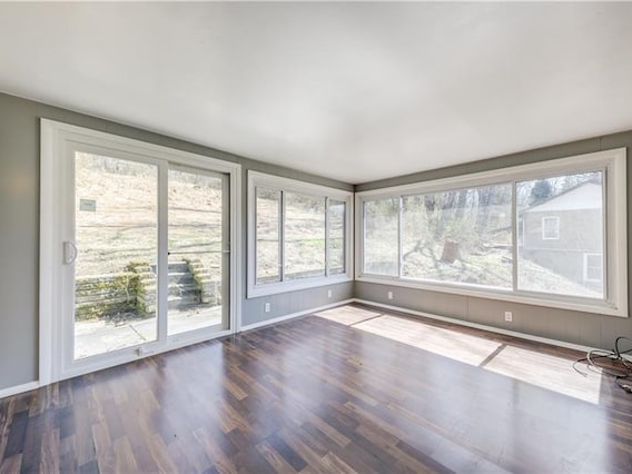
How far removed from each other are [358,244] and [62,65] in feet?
15.4

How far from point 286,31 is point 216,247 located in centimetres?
279

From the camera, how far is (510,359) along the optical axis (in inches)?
114

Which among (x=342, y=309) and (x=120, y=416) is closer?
(x=120, y=416)

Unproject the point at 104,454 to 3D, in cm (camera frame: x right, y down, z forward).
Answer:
(-127, 130, 174)

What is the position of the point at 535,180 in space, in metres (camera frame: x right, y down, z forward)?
(2.83, -0.72, 3.48)

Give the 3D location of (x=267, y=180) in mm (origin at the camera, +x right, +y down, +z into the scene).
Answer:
(-724, -855, 4295)

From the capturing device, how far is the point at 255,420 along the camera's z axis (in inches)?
79.5

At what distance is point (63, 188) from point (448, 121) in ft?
12.0

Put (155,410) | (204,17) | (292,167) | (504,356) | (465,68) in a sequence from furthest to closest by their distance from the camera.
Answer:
1. (292,167)
2. (504,356)
3. (155,410)
4. (465,68)
5. (204,17)

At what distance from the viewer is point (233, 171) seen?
386 centimetres

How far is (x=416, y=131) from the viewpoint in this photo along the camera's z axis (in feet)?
9.76

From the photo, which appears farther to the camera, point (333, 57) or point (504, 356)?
point (504, 356)

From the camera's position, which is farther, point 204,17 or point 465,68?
point 465,68

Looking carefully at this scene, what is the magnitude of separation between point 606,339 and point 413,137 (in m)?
3.10

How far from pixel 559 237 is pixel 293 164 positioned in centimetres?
366

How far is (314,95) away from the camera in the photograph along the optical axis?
2.25 m

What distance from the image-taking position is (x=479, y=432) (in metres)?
1.82

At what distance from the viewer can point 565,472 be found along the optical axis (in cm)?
148

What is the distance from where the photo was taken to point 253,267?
4.08 m

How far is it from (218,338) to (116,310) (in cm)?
119

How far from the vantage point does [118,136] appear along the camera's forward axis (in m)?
2.94

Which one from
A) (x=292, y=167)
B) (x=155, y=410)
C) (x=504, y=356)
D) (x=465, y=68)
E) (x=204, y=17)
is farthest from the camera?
(x=292, y=167)
